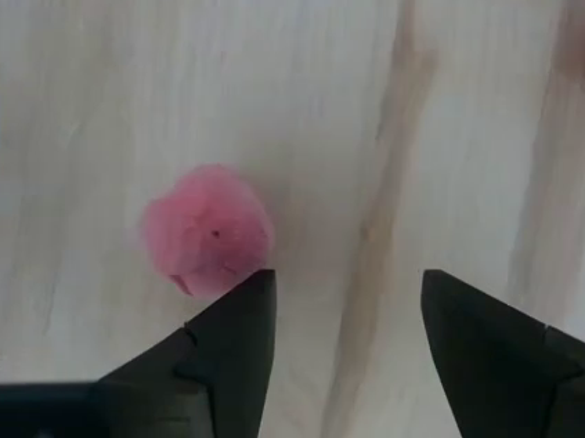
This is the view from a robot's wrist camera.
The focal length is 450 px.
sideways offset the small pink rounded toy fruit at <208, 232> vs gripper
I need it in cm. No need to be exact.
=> left: 4cm
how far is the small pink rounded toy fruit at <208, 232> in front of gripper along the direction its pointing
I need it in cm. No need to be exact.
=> 1cm
